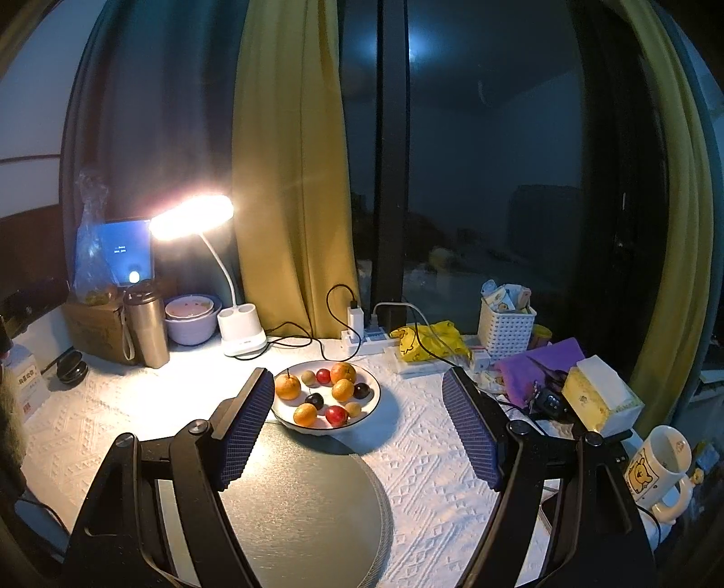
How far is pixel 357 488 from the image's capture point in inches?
10.67

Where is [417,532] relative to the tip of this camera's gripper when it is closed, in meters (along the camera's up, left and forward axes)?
(-0.215, -0.062, 0.084)

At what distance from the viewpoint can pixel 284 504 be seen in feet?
0.80

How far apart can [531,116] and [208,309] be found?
985 millimetres

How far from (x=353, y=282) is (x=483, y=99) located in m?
0.57

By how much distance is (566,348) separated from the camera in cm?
43.6

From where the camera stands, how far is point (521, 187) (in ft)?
2.00

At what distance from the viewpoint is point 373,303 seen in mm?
659

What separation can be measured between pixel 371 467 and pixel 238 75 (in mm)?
709

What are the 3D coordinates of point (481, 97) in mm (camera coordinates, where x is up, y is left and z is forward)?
(491, -304, 513)

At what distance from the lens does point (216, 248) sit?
1.740 ft

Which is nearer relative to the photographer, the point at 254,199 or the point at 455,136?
the point at 254,199

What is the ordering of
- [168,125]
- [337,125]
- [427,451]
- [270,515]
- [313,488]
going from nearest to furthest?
[270,515] → [313,488] → [427,451] → [337,125] → [168,125]

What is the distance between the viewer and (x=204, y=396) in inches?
16.02

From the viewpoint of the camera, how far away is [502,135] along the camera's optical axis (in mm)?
553

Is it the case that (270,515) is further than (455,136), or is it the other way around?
(455,136)

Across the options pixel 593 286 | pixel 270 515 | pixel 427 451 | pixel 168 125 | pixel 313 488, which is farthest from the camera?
pixel 593 286

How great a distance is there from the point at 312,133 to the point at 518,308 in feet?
1.71

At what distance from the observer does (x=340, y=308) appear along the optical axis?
1.964ft

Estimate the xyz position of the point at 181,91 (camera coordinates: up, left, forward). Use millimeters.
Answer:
(483, 417, 423)

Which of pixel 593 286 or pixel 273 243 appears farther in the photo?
pixel 593 286

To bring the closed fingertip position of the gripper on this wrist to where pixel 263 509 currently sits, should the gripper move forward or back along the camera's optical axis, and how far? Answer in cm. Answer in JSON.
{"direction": "forward", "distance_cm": 10.2}

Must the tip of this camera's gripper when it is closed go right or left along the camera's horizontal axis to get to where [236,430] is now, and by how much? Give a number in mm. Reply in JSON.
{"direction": "left", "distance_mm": 40}

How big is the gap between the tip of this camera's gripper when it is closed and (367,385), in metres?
0.32

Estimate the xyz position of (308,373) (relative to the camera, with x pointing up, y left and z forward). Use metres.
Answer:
(-0.132, 0.085, 0.459)

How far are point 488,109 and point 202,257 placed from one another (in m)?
0.80

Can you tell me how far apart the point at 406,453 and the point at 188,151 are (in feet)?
2.37
